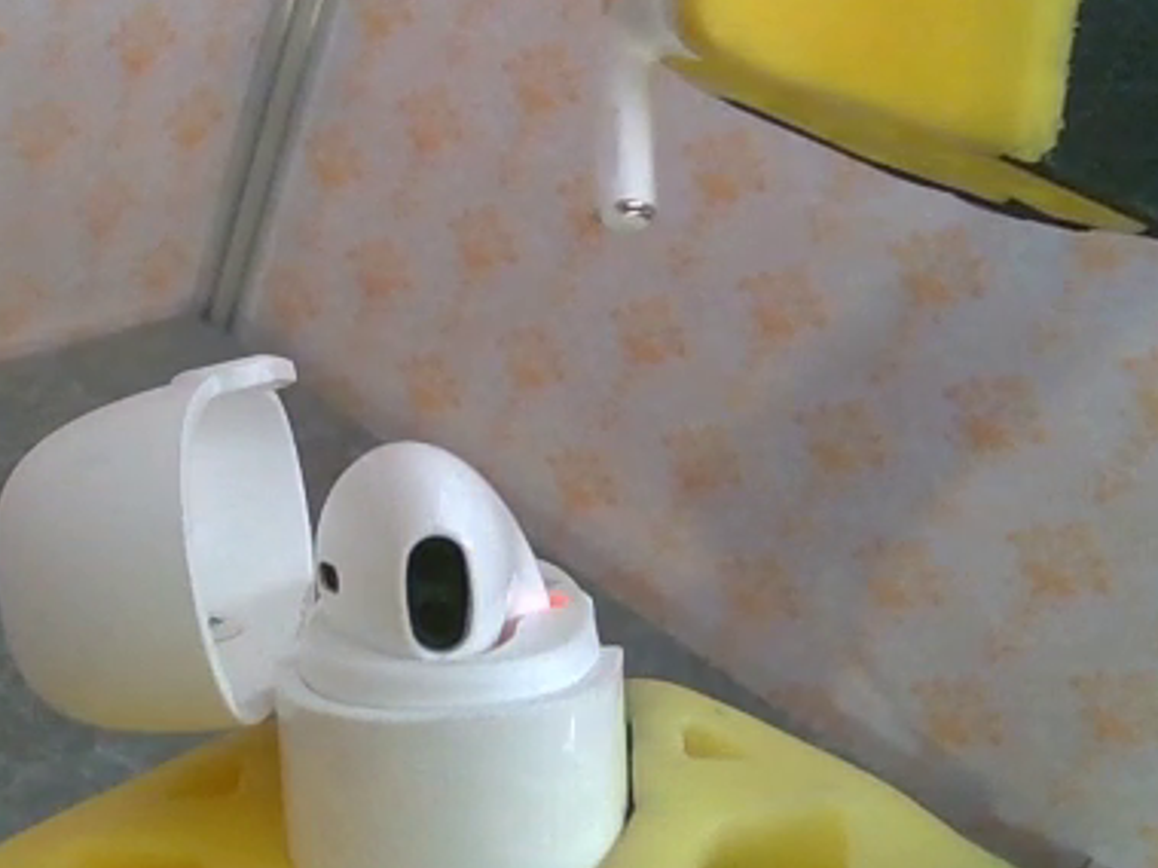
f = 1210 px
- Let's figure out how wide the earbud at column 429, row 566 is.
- 1.3 cm
